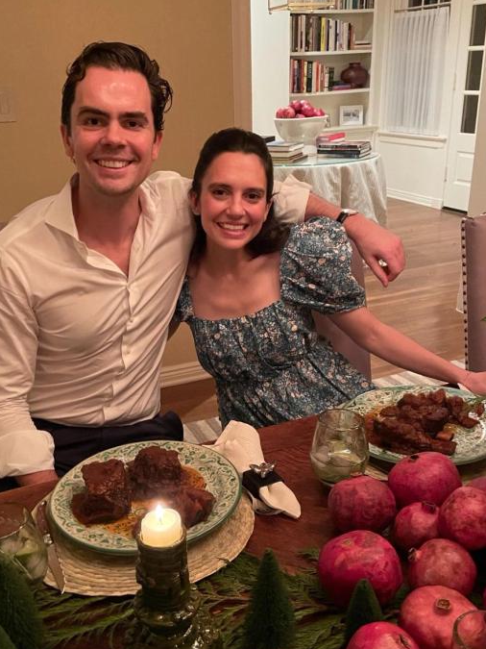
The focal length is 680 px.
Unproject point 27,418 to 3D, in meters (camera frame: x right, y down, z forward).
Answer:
(-0.45, 0.20, 1.41)

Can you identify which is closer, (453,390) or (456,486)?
(456,486)

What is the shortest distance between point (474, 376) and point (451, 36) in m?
5.97

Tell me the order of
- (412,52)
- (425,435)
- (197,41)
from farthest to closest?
(412,52)
(197,41)
(425,435)

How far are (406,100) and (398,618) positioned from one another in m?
7.01

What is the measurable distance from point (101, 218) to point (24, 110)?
146 centimetres

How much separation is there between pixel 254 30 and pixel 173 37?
374cm

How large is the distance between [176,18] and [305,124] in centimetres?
176

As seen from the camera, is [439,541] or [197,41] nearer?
[439,541]

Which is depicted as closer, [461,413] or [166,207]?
[461,413]

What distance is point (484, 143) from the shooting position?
388 centimetres

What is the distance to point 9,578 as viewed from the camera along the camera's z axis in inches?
28.2

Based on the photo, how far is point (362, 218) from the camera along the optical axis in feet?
5.50

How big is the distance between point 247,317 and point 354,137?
20.5ft

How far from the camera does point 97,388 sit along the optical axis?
1577 millimetres

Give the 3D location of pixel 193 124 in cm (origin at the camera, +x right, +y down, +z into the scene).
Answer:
(-22, -88, 305)

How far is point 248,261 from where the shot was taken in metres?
1.64

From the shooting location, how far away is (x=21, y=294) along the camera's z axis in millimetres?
1435

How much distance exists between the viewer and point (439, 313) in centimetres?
412

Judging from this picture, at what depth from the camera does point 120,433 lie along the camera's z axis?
1.60m

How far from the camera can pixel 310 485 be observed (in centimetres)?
107

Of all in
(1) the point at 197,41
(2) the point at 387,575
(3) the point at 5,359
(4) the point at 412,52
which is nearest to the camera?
(2) the point at 387,575

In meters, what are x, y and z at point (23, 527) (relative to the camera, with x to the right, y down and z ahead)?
(-0.27, 0.25, 0.80)
